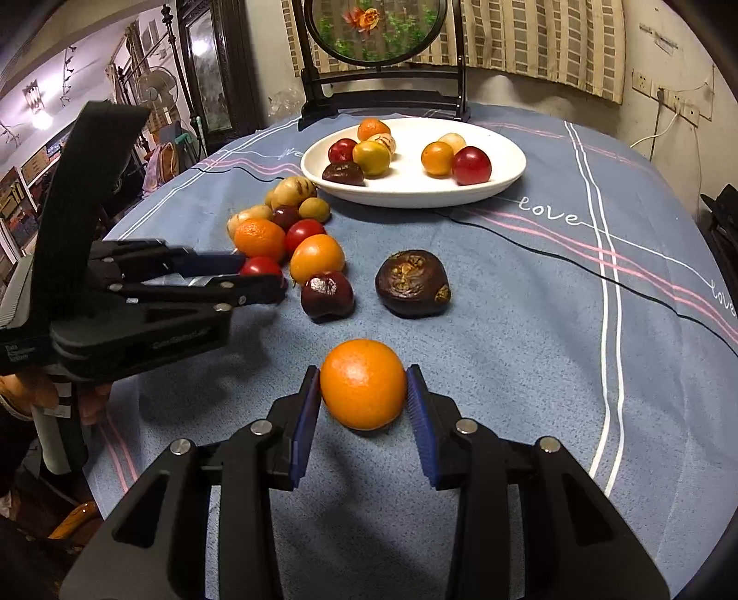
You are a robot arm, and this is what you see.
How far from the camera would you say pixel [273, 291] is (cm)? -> 17.2 centimetres
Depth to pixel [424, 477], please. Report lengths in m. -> 0.107 metres
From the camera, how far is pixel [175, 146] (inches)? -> 54.4 inches
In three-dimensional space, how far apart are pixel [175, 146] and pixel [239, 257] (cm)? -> 196.4 centimetres
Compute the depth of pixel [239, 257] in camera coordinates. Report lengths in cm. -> 19.5 centimetres
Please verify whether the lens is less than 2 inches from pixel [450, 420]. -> No
